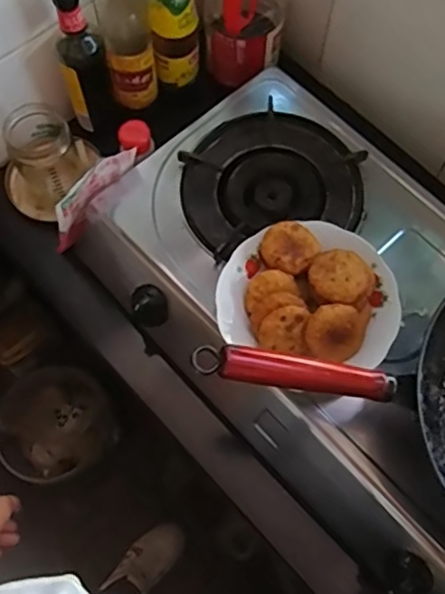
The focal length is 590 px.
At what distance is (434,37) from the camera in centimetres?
82.3

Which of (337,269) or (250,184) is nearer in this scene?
(337,269)

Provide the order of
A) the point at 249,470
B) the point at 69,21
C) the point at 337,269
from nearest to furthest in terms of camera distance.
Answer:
1. the point at 337,269
2. the point at 69,21
3. the point at 249,470

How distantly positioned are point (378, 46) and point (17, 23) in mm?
484

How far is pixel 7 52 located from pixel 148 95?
0.193m

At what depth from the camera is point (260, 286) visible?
651 millimetres

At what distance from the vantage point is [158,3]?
763 millimetres

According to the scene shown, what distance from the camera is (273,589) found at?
1234 millimetres

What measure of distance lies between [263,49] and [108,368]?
74.7 cm

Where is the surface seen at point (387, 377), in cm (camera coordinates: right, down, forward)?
(15.0, 7.3, 53.5)

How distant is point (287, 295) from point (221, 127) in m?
0.267

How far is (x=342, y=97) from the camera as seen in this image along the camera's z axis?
91.3 cm

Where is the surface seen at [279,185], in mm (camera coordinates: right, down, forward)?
(72, -141, 759)

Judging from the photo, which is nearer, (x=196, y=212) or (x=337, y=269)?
(x=337, y=269)

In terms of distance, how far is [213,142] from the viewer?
30.37 inches

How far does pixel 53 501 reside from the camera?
1.261 metres

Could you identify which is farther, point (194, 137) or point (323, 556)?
point (323, 556)

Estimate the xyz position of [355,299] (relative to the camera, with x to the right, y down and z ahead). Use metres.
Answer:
(0.142, 0.003, 0.632)

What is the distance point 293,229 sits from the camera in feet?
2.188

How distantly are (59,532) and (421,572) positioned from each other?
35.96 inches

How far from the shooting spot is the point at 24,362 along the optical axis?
125.3cm

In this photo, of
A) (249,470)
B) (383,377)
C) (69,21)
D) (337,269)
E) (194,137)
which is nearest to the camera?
(383,377)

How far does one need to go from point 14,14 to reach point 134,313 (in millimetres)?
378
